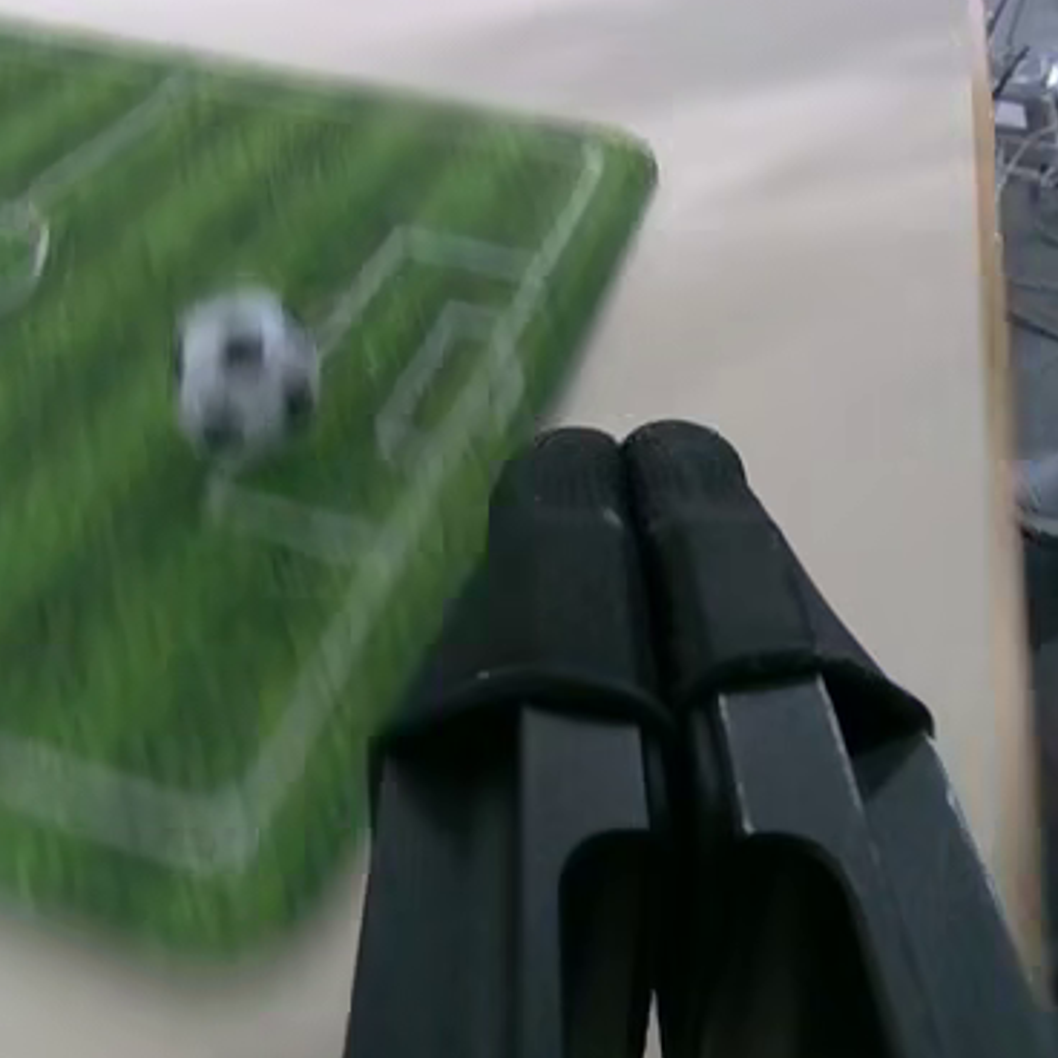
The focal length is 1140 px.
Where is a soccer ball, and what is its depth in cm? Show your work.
Location: (242, 349)
Edge pixels: (176, 372), (317, 372)
Size in the image = 317 - 176 = 141 px
True size ~ 2.2 cm
Depth = focal length * true size / size in the image = 1140 * 2.2 / 141 = 17.8 cm
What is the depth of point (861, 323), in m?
0.211
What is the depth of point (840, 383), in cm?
19.8
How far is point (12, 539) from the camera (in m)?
0.158
